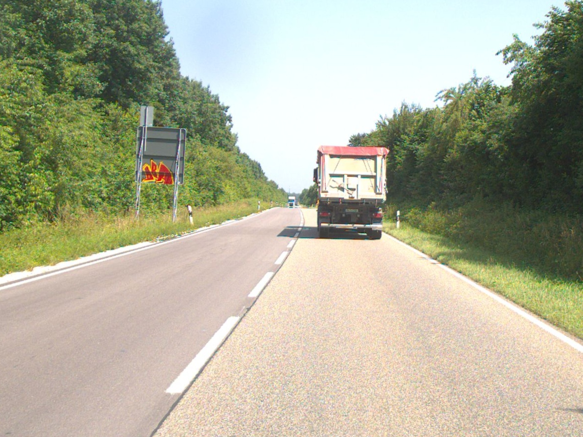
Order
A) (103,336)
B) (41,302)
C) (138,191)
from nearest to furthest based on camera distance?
1. (103,336)
2. (41,302)
3. (138,191)

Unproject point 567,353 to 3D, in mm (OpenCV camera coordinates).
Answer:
(2846, 1323, 8025)

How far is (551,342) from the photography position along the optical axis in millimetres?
8557

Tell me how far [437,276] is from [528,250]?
5.13 m

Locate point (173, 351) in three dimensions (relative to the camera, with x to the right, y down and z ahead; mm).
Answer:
(-1162, 1256, 8026)

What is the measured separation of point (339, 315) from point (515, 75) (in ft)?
61.5

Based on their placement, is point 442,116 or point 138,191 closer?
point 138,191

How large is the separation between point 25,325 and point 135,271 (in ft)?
21.4

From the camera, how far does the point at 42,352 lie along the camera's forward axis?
25.9 feet

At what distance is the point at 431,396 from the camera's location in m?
6.26

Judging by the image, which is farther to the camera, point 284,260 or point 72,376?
point 284,260

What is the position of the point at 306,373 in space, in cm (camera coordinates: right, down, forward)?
(14, 131, 707)

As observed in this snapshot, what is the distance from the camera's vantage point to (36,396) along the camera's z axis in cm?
624

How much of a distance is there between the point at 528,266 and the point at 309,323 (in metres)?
10.0

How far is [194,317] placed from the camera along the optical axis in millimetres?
10304

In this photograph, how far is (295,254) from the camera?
21.4 metres

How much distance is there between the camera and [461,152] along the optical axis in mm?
44898

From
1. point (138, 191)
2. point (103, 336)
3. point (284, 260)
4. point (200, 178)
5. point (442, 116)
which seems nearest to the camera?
point (103, 336)

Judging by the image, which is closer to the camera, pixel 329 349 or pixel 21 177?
pixel 329 349

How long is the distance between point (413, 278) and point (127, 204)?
78.2ft

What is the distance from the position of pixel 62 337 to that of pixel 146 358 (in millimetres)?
1390

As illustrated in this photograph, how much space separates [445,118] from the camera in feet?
157

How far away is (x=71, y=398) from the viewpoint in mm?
6230
